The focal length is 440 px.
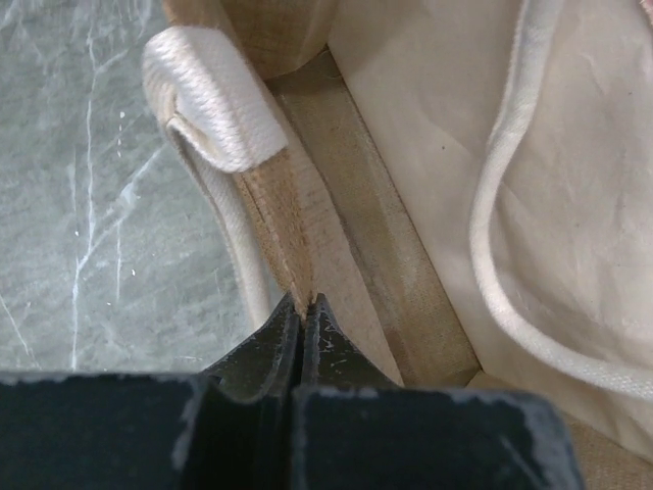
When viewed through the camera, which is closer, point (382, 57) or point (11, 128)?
point (382, 57)

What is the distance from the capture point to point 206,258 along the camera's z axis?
1.135ft

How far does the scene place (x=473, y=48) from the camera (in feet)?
0.724

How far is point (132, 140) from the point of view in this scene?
1.097ft

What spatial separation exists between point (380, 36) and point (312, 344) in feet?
0.752

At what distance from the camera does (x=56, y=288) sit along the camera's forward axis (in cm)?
32.6

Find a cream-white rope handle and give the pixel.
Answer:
(483, 208)

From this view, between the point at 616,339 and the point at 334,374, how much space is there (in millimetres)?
199

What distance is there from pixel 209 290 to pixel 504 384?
0.739ft

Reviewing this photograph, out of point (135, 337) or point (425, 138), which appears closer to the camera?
point (425, 138)

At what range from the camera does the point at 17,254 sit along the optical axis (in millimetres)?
320

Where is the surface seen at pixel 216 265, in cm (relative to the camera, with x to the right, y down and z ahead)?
(-8.7, 1.7, 34.7)

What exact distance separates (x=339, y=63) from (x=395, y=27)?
61 millimetres

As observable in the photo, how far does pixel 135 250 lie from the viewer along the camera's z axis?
0.336m

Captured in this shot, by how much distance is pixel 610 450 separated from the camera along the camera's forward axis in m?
0.223

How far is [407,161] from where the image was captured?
0.970ft

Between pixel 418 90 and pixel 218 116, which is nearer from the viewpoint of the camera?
pixel 218 116

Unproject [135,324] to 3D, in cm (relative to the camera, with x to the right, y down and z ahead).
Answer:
(-14.7, 6.1, 33.6)
